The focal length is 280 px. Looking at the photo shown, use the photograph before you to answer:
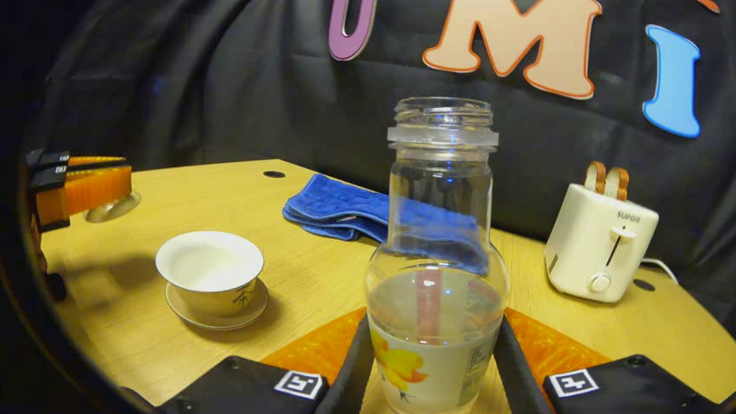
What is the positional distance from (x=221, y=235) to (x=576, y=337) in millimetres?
393

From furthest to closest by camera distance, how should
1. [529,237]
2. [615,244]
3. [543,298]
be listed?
[529,237]
[543,298]
[615,244]

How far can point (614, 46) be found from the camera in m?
0.293

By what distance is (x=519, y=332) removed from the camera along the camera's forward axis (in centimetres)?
9.5

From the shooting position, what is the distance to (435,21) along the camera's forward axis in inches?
18.73

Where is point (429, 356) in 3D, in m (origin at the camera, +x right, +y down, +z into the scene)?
(0.018, 0.062, 0.085)

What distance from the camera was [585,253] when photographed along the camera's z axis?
269 mm

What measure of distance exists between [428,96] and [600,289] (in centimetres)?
52.5

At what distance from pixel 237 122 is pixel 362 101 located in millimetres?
527

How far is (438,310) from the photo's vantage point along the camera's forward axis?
0.084 metres

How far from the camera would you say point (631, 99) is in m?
0.314

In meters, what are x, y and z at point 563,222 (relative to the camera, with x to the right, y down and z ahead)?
(0.306, 0.034, 0.355)

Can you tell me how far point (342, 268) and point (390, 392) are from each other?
0.742ft

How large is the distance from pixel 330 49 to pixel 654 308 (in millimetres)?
954

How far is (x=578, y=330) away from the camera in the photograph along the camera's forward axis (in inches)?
8.59

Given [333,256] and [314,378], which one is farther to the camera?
[333,256]

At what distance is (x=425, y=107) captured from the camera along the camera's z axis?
0.269ft

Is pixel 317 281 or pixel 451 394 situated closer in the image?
pixel 451 394

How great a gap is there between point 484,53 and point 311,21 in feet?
1.721

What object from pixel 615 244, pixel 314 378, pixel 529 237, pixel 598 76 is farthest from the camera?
pixel 529 237

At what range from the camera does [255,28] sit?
0.715 meters

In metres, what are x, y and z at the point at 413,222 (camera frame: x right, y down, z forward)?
(0.015, 0.006, 0.090)

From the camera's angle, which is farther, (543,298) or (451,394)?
(543,298)
